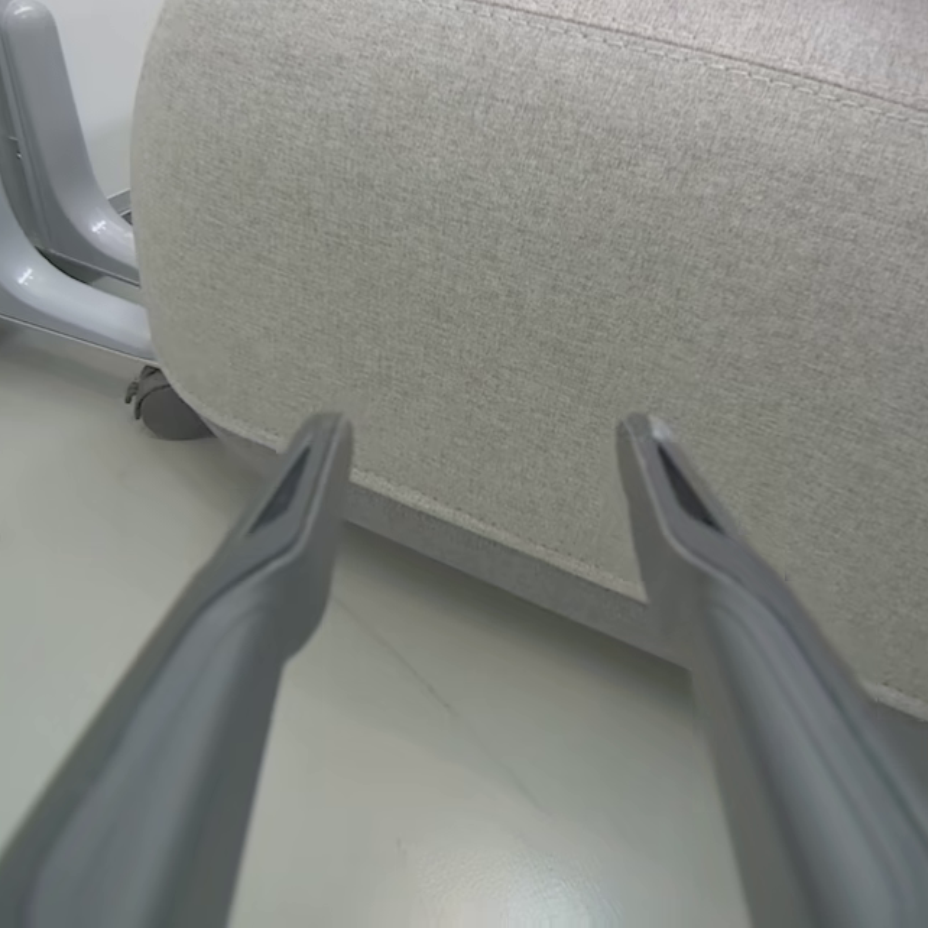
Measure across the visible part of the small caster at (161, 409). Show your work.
Actual span ≈ 5.4 cm
Edges: (136, 380), (188, 440)
Span in pixels = √((188 − 136)² + (440 − 380)²) = 79 px
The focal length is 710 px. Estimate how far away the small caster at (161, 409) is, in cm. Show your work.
Depth = focal length × actual span ÷ span in pixels = 710 × 5.4 ÷ 79 = 48.5 cm
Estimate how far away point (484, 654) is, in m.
0.414
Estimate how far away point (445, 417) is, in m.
0.298
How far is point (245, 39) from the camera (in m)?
0.263
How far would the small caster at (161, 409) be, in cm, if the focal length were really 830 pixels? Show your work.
Depth = focal length × actual span ÷ span in pixels = 830 × 5.4 ÷ 79 = 56.7 cm
